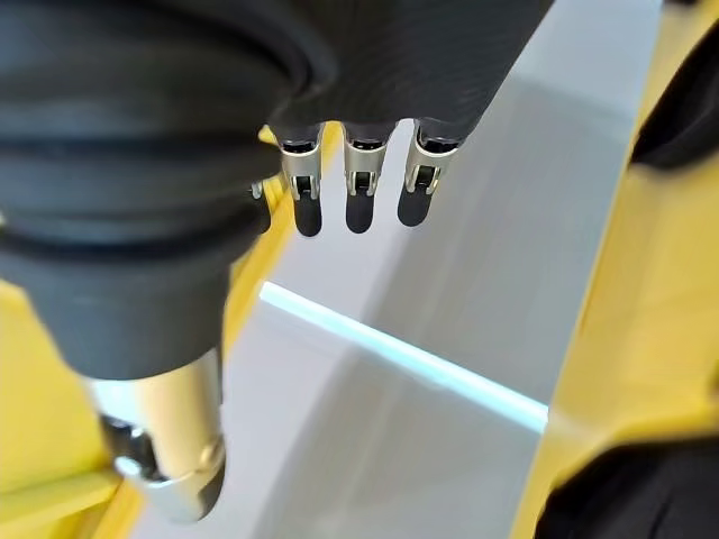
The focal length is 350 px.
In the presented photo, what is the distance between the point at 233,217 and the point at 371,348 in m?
0.522

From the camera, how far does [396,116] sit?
9.0cm

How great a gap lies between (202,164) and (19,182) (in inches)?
0.94

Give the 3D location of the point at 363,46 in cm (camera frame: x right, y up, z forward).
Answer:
(0.4, 4.8, 7.0)

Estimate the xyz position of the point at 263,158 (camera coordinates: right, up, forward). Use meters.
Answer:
(-0.014, 0.023, 0.064)

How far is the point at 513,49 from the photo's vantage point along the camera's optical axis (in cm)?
7.6

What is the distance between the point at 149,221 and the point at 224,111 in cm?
2.1

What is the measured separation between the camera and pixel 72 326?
60mm

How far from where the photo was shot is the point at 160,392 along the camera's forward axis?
0.234 feet

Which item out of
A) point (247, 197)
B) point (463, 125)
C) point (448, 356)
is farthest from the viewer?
point (448, 356)

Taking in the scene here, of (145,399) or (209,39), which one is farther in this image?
(145,399)

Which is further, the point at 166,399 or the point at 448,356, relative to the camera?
the point at 448,356

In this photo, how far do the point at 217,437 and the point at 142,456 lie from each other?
0.016 metres

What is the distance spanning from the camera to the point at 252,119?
6.0cm

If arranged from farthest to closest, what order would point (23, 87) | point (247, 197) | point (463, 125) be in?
point (463, 125) → point (247, 197) → point (23, 87)

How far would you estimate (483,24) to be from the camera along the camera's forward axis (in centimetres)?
7.1

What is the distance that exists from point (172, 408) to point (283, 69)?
6.9 centimetres

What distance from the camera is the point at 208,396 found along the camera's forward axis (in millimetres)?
80

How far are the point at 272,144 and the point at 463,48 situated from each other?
0.045 meters

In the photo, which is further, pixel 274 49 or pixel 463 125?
pixel 463 125

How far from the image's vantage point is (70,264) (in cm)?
5.3

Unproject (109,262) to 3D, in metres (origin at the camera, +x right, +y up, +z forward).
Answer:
(-0.036, 0.004, 0.054)

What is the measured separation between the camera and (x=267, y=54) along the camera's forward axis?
0.057 m
